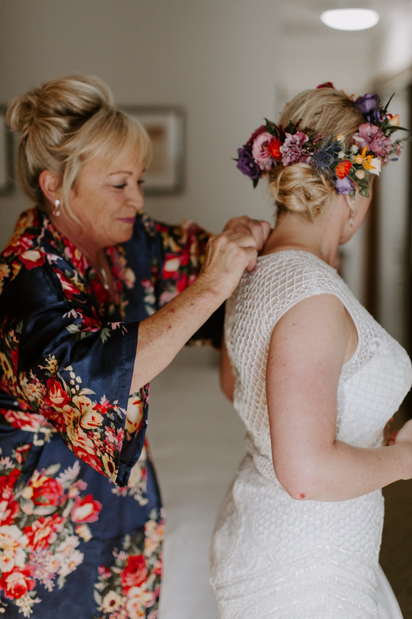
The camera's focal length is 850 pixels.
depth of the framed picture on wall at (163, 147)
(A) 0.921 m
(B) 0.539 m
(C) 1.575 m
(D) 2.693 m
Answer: D
